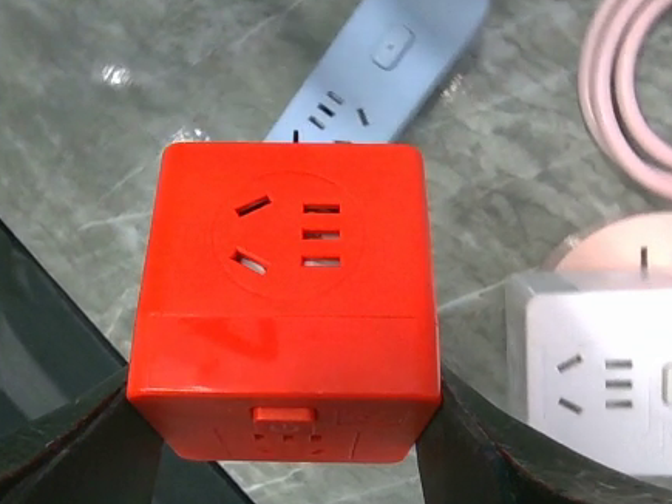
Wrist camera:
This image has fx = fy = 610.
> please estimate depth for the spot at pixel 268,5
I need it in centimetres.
28.8 cm
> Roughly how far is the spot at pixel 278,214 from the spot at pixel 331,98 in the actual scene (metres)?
0.145 m
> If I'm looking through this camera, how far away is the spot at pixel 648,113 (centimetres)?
26.5 cm
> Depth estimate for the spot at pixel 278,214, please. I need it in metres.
0.125 m
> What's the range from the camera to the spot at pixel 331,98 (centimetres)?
25.8 cm
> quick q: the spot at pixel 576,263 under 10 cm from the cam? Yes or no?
no
